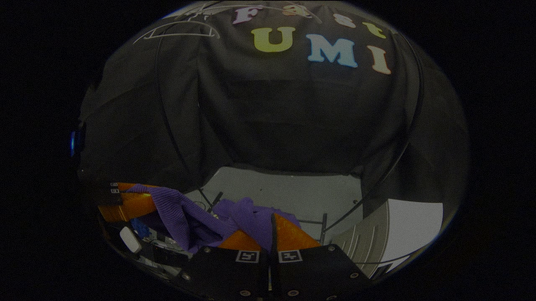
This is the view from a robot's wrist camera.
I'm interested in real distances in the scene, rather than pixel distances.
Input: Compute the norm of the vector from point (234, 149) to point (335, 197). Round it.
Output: around 102cm
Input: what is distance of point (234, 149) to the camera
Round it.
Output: around 119cm
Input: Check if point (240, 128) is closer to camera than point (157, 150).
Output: nope
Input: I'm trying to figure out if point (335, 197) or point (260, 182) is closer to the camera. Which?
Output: point (335, 197)
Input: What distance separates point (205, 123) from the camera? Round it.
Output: around 103cm
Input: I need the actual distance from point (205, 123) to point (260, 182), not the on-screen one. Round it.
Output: around 78cm
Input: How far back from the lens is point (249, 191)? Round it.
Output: around 113cm
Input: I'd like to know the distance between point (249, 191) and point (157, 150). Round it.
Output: around 85cm
